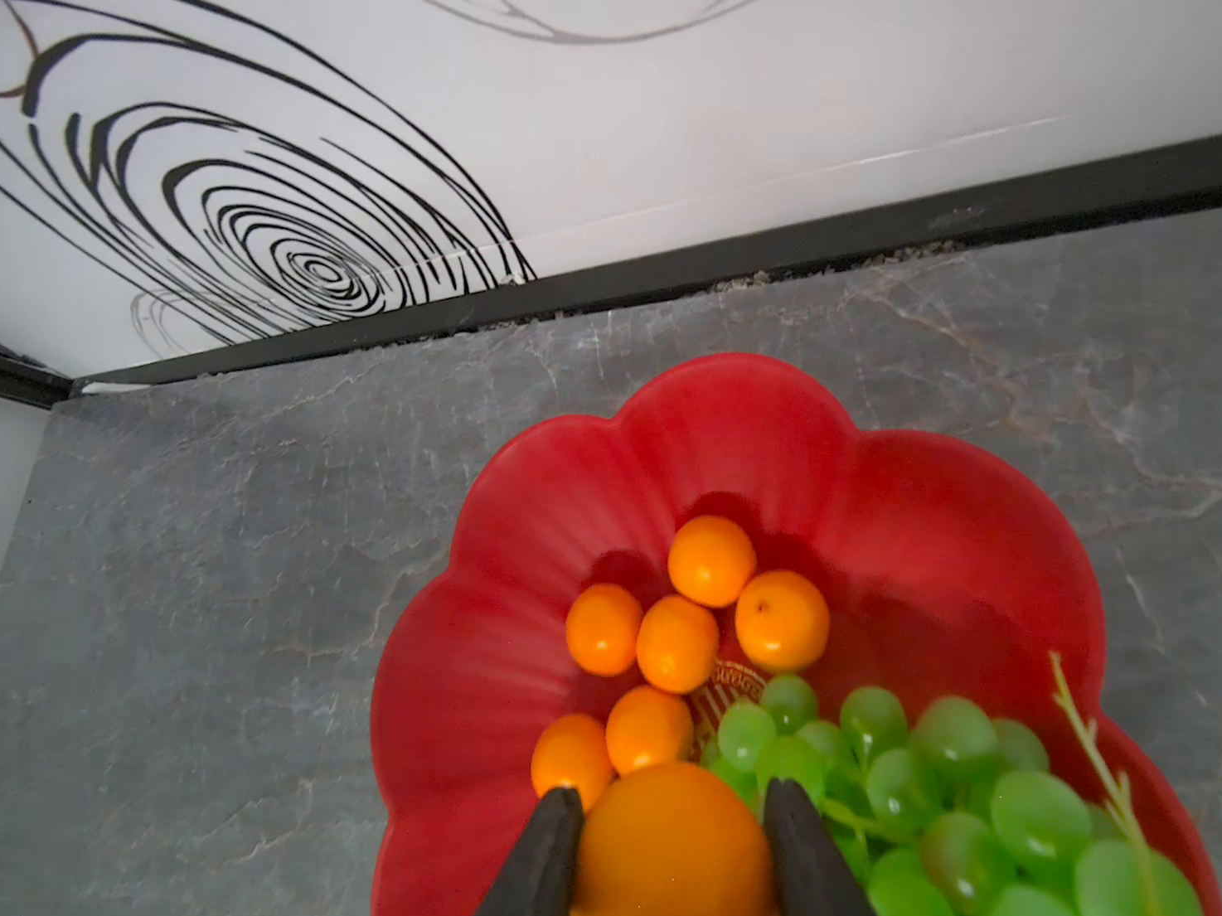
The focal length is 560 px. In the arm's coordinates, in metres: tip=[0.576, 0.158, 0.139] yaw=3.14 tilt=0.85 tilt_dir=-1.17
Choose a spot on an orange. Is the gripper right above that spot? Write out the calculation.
Orange: pixel (671, 869)
Spot straight below the gripper: (663, 812)
Gap right in the image ≈ 0.010 m
Gap up in the image ≈ -0.002 m
Image right, in the arm's axes = (cos(yaw), sin(yaw)) = (cos(3.14), sin(3.14)) = (-1.000, 0.002)
Image up, in the arm's axes = (-sin(yaw), cos(yaw)) = (-0.002, -1.000)
Move = gap right * image right + gap up * image up = 0.010 * (-1.000, 0.002) + (-0.002) * (-0.002, -1.000) = (-0.010, 0.002) m
Goal = tip + move = (0.576, 0.158) + (-0.010, 0.002) = (0.566, 0.160) m
Length of the move = sqrt((-0.010)^2 + 0.002^2) = 0.010 m
Lined up (within 0.02 m)? 0.010 < 0.02, so yes
